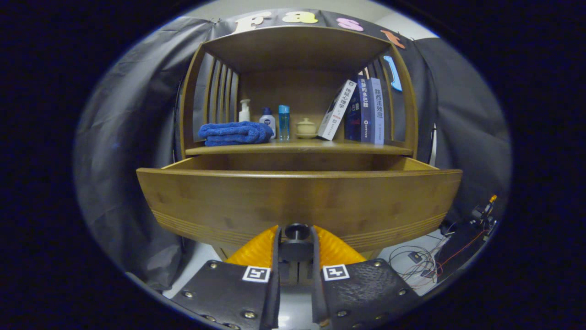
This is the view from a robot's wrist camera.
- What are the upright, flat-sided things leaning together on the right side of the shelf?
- Books
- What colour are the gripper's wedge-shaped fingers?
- The gripper's fingers are orange-yellow.
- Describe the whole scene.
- A robot gripper faces a brown wooden cabinet with an open shelf and a pulled-out drawer below it. The shelf holds some fabric, a few bottles, a small lidded pot and several books. Dark sheeting hangs around the cabinet, colourful letters are fixed above it, and cables lie on the floor to the right.
- From this vantage point, how far off is the drawer near x=297, y=197? No need to be exact.
- The drawer near x=297, y=197 sits 144 mm from the camera.
